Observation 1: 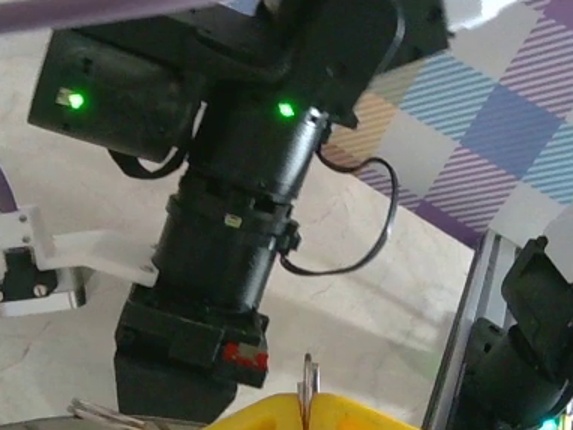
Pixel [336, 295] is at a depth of 51 cm.
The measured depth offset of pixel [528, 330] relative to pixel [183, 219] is 17 cm.
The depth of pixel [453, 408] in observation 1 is 45 cm.
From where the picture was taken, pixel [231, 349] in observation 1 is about 26 cm away.
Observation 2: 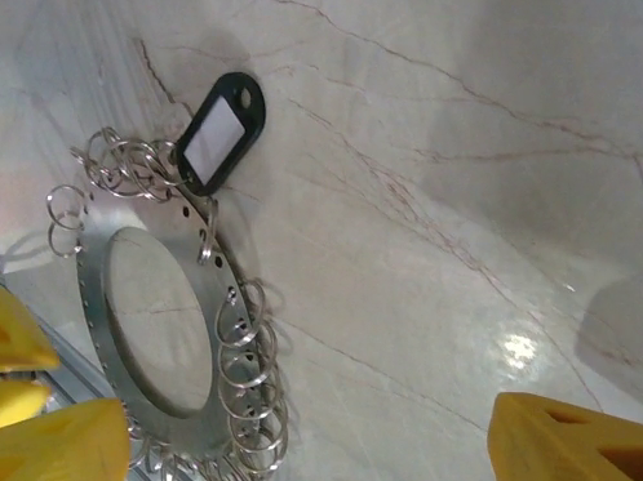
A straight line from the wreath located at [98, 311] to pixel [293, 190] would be 16 cm long.
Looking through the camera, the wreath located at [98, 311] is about 26 cm away.
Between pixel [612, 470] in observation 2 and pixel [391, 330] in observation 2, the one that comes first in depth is pixel [612, 470] in observation 2.
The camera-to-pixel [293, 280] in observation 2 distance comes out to 15 cm.
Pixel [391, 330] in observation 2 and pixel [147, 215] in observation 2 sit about 12 cm from each other.
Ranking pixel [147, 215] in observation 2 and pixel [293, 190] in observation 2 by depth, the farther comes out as pixel [147, 215] in observation 2.
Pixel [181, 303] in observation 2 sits 20 cm from the camera.
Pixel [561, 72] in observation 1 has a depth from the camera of 66 cm.
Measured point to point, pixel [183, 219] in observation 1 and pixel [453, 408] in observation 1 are 30 cm apart.
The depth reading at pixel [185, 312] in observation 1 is 25 cm.
